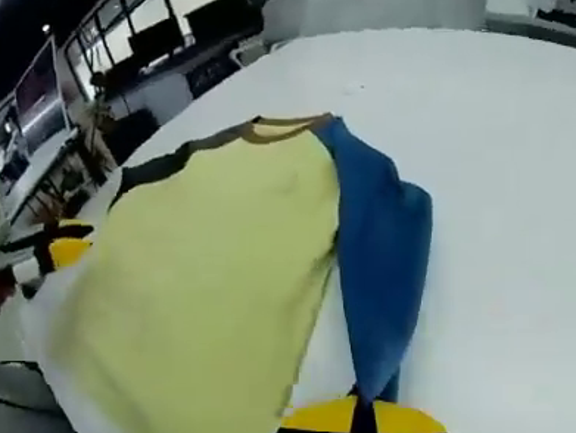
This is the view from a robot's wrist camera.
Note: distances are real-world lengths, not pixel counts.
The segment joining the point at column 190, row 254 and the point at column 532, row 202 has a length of 12.6 in.
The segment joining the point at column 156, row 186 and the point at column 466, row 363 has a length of 17.0 in.
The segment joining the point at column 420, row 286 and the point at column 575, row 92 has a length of 19.9 in.
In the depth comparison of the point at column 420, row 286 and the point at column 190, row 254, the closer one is the point at column 420, row 286.
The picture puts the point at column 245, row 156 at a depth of 15.7 in.
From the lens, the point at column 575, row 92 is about 13.0 in away.
